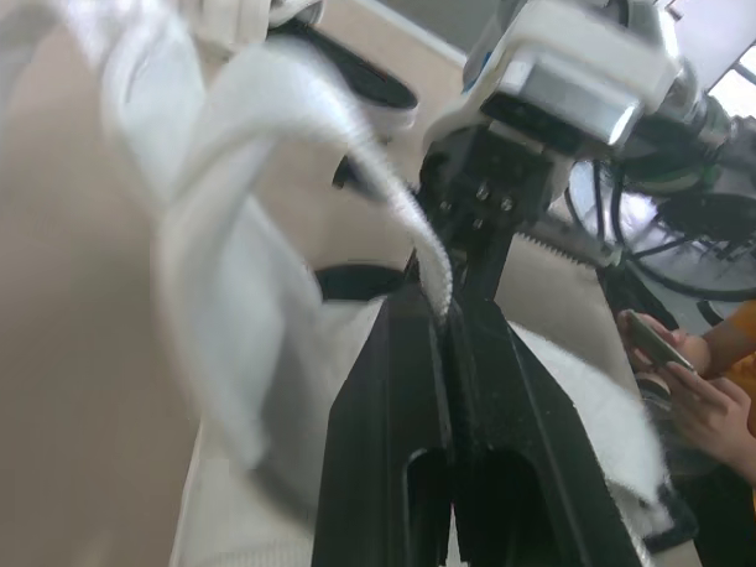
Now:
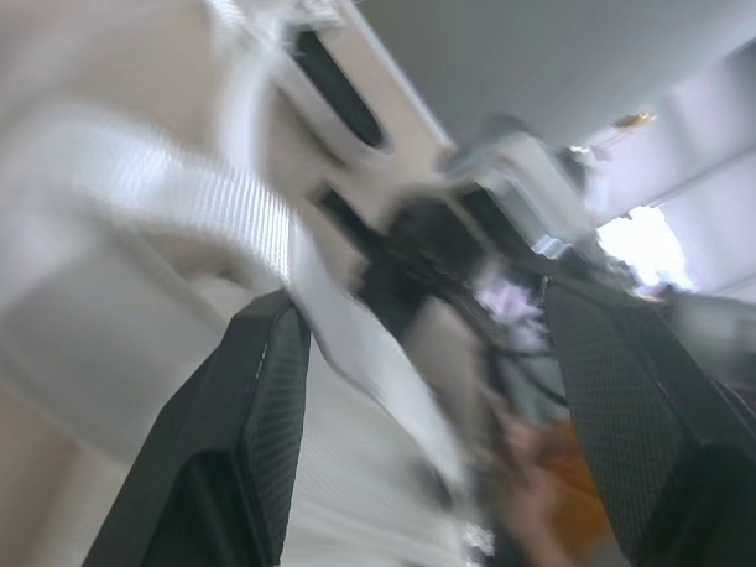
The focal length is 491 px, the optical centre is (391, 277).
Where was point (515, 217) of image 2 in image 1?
[542, 95]
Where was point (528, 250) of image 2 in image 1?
[579, 130]
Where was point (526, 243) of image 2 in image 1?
[571, 122]
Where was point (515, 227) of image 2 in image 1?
[548, 107]
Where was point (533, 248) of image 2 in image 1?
[583, 124]
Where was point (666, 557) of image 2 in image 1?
on the gripper
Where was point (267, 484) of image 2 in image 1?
on the gripper
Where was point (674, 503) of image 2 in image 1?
on the gripper
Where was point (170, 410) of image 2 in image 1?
on the gripper
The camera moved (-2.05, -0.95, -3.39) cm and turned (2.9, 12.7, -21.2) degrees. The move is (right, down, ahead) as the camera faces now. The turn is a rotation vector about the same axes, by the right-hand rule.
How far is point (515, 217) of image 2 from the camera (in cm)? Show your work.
In image 1: (542, 95)
Lens distortion: small
With the camera's turn undone = (542, 95) rotated by (-2.9, -12.7, 21.2) degrees = (476, 174)
Shift in y = 174 − 217 = -43 px
Pixels from centre = 174 − 277 = -103 px
Depth = (focal length × move down − pixels from centre × move ahead) / shift = (491 × (-0.95) − (-103) × (-3.39)) / (-43) = (-466.45 − 349.17) / (-43) = -815.62 / (-43) = 19.0 cm
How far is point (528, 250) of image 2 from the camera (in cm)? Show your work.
In image 1: (579, 130)
Lens distortion: small
With the camera's turn undone = (579, 130) rotated by (-2.9, -12.7, 21.2) degrees = (495, 218)
Shift in x = 495 − 528 = -33 px
Pixels from centre = 495 − 391 = 104 px
Depth = (focal length × move right − pixels from centre × move ahead) / shift = (491 × (-2.05) − 104 × (-3.39)) / (-33) = (-1006.55 − (-352.56)) / (-33) = -653.99 / (-33) = 19.8 cm
